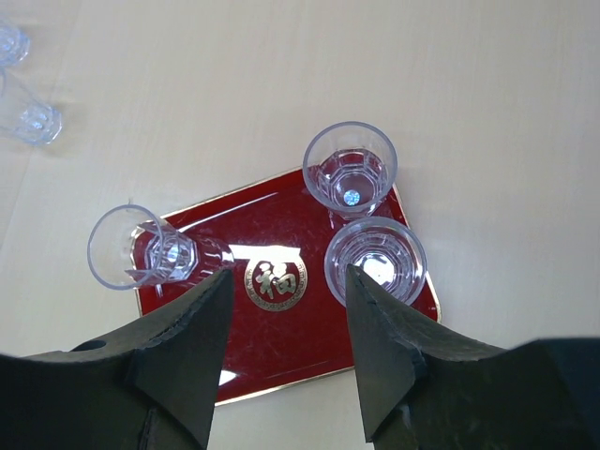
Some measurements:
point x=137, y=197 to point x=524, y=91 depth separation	5 centimeters
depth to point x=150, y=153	37 centimeters
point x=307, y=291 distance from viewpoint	31 centimeters
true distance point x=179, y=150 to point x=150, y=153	3 centimeters
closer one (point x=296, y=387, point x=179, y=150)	Point x=296, y=387
